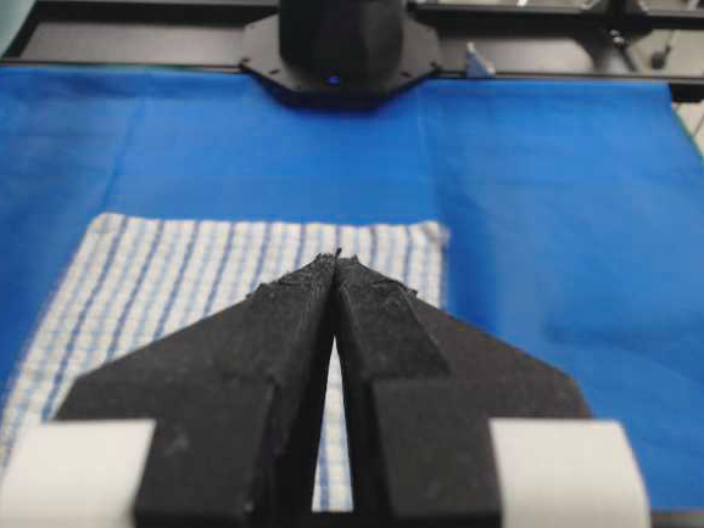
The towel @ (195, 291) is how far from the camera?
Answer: ~518 mm
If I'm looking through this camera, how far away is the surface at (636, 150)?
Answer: ~666 mm
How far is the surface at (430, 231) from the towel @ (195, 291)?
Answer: ~182 mm
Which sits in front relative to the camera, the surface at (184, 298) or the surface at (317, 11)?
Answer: the surface at (184, 298)
